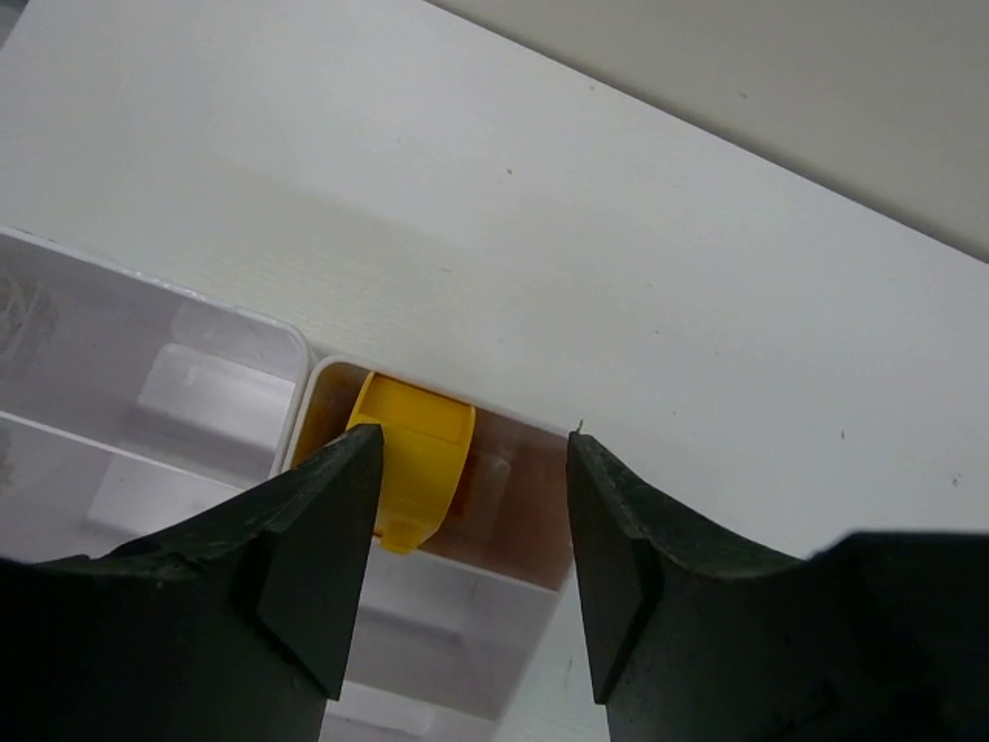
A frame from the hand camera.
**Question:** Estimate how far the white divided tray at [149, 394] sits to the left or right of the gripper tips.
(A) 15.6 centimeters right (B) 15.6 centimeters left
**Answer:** B

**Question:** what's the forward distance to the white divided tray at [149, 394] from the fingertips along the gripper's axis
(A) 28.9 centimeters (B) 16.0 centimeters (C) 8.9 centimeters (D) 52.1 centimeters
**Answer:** C

